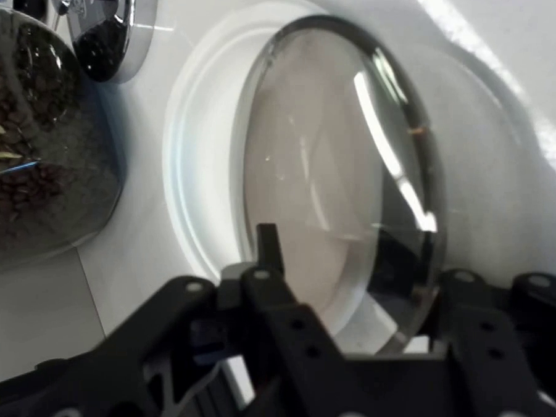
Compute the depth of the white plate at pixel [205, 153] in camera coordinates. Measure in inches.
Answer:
9.8 in
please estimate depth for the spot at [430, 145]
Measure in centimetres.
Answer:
14.8 cm
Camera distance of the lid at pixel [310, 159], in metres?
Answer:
0.186 m
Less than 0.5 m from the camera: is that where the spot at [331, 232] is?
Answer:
Yes
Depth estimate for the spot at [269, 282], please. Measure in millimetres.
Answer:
123 mm
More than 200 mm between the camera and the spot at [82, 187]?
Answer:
Yes
